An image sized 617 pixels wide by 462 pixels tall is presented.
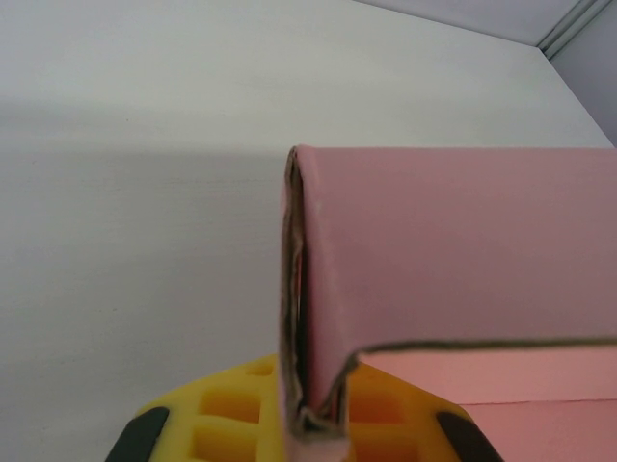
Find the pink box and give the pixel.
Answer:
(453, 250)

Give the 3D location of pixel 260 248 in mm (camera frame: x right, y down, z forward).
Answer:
(-29, 11, 245)

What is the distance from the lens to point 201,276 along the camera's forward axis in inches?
8.67

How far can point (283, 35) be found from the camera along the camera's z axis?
369mm

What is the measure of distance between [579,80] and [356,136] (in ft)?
1.639

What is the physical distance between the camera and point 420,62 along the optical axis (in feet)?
1.464

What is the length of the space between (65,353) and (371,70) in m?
0.366

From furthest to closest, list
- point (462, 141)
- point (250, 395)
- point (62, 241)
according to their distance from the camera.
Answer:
point (462, 141) > point (62, 241) > point (250, 395)

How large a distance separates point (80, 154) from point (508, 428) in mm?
257

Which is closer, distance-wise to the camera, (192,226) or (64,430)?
(64,430)

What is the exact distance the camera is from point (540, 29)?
1.970 ft

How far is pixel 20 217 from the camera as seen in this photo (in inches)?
7.83

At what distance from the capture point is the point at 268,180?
274mm

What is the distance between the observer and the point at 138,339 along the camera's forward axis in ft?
0.630

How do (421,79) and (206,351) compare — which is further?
(421,79)

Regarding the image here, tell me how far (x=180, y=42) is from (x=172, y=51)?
0.047ft

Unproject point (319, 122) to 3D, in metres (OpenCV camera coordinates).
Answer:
(0.012, -0.093, 0.326)

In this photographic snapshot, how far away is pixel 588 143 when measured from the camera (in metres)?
0.512
